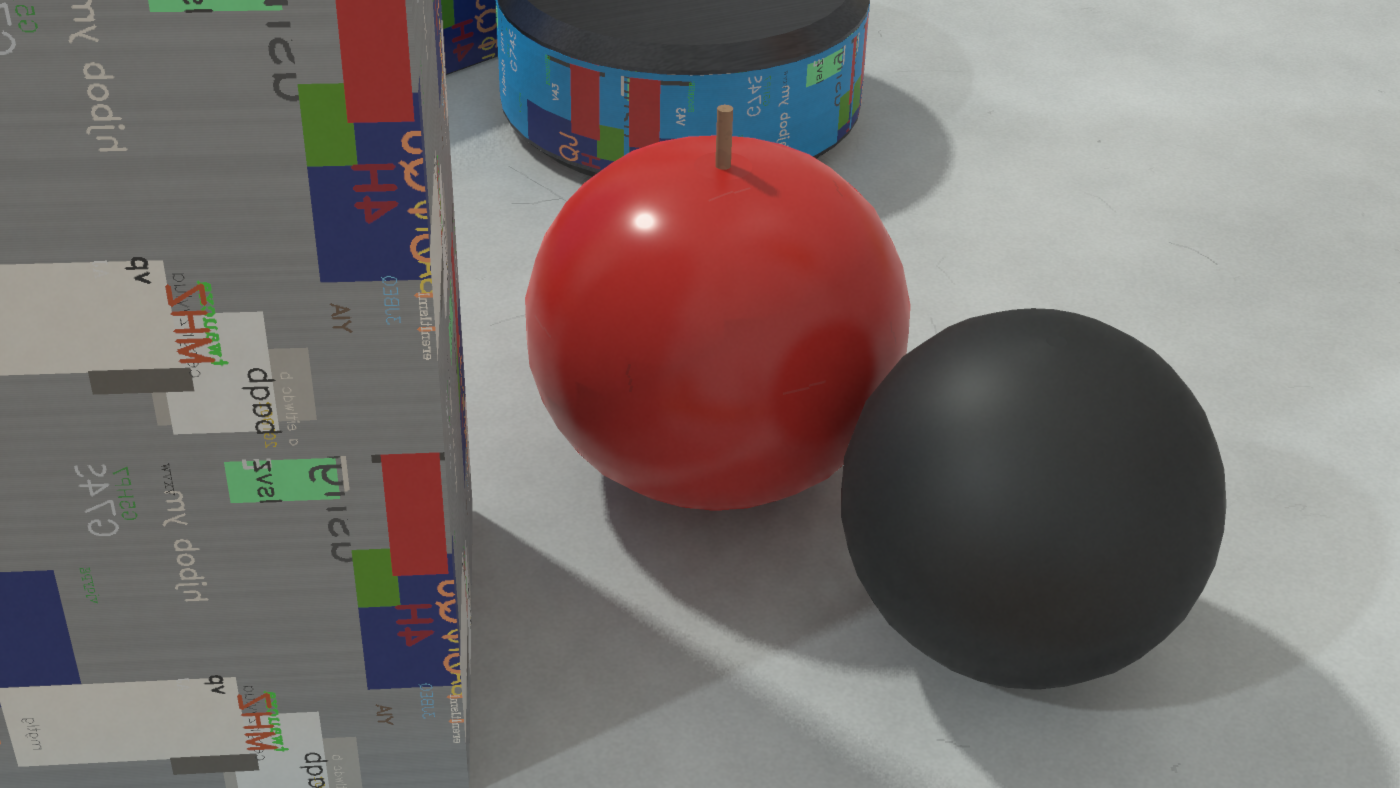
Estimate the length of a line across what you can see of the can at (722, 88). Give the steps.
Real span: about 8.2 cm
Opposite edges: (500, 88), (862, 88)
Span in the image = 862 - 500 = 362 px
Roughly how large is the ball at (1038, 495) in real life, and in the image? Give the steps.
Real span: about 5.5 cm
Opposite edges: (875, 604), (1192, 393)
Span in the image = sqrt((1192 - 875)^2 + (604 - 393)^2) = 381 px
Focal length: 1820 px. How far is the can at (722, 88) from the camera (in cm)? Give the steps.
Depth = focal length * real span / span in the image = 1820 * 8.2 / 362 = 41.2 cm
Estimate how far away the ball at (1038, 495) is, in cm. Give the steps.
Depth = focal length * real span / span in the image = 1820 * 5.5 / 381 = 26.3 cm
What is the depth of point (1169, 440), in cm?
25.2
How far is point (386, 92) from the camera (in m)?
0.196
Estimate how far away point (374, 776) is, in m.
0.258
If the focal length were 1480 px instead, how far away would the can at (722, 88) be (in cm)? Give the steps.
Depth = focal length * real span / span in the image = 1480 * 8.2 / 362 = 33.5 cm
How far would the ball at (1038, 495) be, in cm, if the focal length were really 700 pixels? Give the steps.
Depth = focal length * real span / span in the image = 700 * 5.5 / 381 = 10.1 cm
